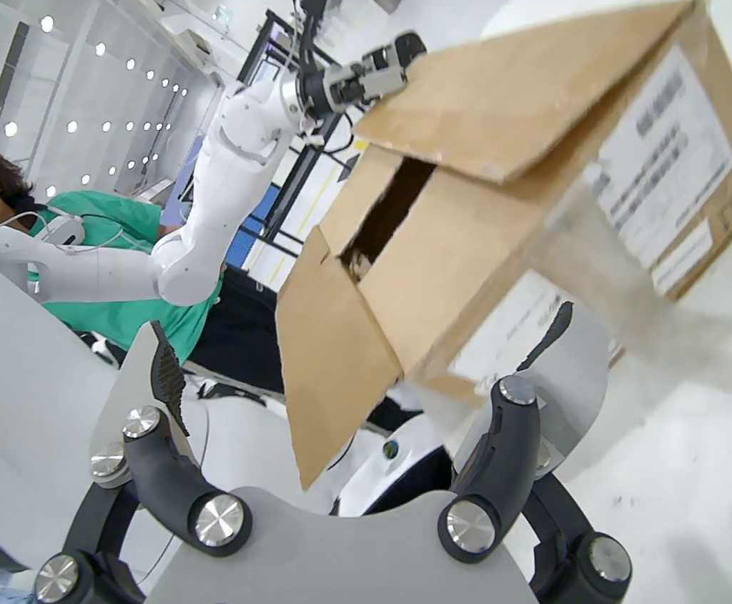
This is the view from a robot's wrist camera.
When the box at column 527, row 209 and the surface at column 312, row 451 are compared by camera distance, the farther is the surface at column 312, row 451.
In this photo, of the surface at column 41, row 453 and the surface at column 661, row 63, the one closer to the camera is the surface at column 661, row 63.
The distance between the lens and the surface at column 432, row 265 is 8.9 in.
